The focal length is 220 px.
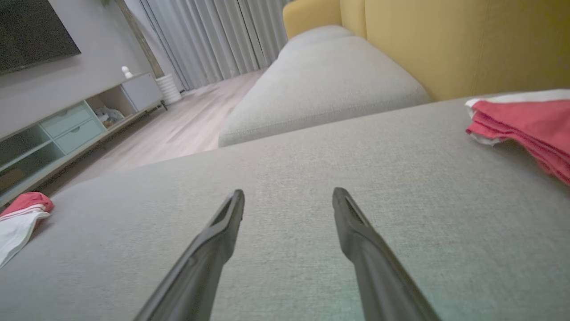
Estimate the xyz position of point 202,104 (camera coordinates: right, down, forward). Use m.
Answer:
(-0.974, -0.864, 2.562)

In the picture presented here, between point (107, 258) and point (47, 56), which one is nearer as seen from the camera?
point (107, 258)

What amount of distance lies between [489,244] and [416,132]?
17.0 cm

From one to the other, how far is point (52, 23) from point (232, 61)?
209.2 cm

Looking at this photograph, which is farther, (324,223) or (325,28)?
(325,28)

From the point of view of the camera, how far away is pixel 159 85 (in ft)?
9.656

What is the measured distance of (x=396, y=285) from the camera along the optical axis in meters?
0.061

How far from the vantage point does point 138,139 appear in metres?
2.139

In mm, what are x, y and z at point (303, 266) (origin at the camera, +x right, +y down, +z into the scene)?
(14, 67, 168)

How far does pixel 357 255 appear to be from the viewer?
7.8 centimetres

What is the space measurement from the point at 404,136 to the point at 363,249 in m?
0.246

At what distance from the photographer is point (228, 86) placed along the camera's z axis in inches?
119.97

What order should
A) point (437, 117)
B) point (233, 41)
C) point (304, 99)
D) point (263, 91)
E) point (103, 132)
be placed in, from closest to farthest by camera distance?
point (437, 117), point (304, 99), point (263, 91), point (103, 132), point (233, 41)

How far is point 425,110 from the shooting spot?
0.328 meters

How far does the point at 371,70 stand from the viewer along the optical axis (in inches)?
24.84

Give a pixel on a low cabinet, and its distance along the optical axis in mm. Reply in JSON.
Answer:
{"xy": [67, 129], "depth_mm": 1745}

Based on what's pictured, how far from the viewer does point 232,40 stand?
3.274m

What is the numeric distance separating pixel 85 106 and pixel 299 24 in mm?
2276
